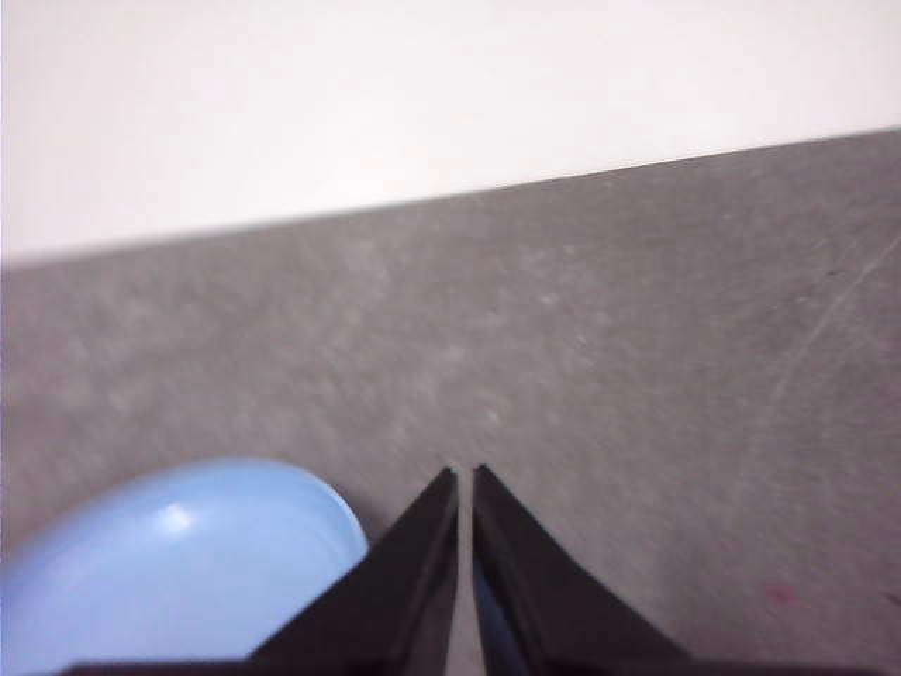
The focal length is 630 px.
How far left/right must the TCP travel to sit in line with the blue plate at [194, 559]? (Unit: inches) left by 5.2 in
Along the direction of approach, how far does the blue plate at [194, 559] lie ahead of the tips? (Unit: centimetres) 14.9 cm
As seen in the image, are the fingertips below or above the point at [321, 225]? below
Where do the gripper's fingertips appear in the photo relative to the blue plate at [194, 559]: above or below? above
